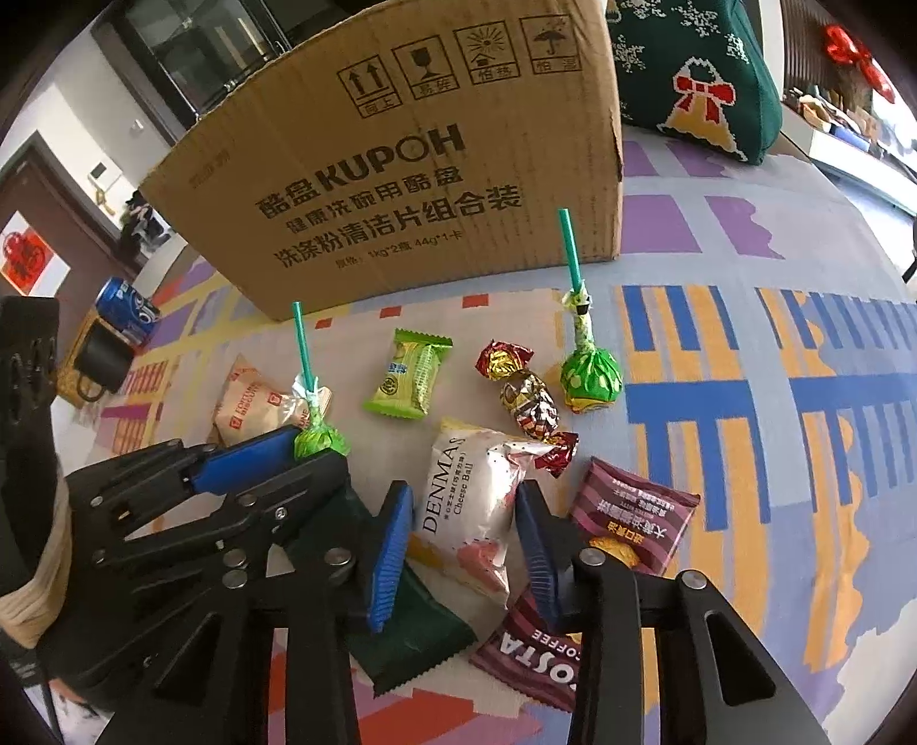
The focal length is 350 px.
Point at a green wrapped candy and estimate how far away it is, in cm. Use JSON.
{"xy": [410, 379], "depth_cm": 15.4}
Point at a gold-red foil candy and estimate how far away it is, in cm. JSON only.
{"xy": [525, 396], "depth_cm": 12.7}
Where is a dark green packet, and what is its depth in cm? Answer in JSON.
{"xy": [413, 636], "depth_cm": 10.4}
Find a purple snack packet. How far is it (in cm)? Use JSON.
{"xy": [631, 522], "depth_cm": 10.4}
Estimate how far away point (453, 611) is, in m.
0.115
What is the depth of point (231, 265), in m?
0.166
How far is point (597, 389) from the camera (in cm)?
11.9
